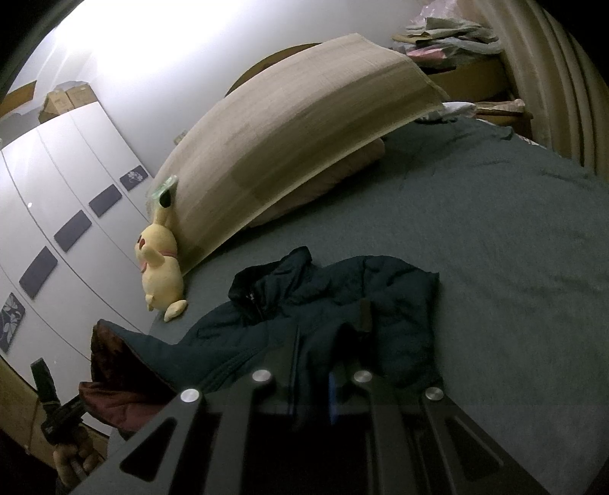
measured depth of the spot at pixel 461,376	19 centimeters
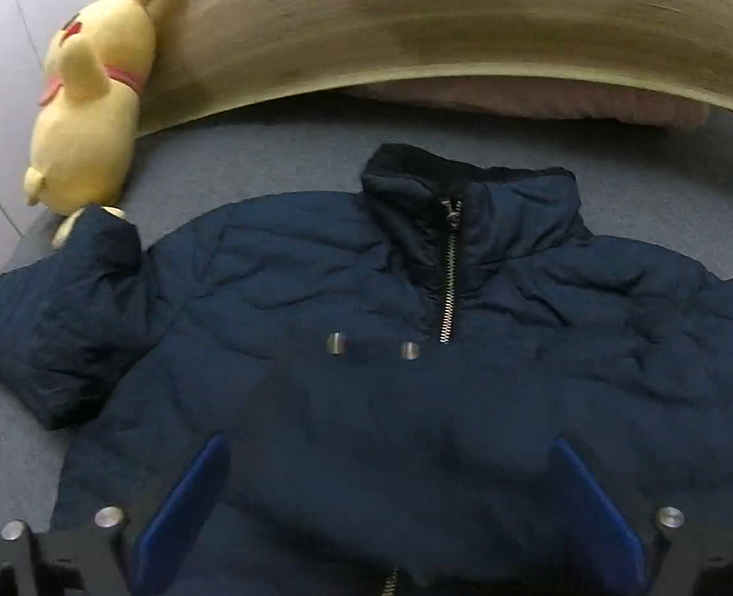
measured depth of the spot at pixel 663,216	29 centimeters
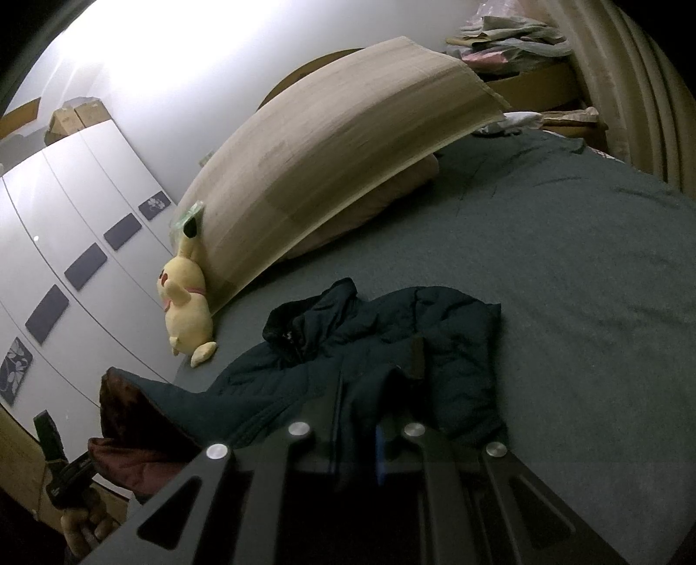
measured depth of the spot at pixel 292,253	70 centimeters
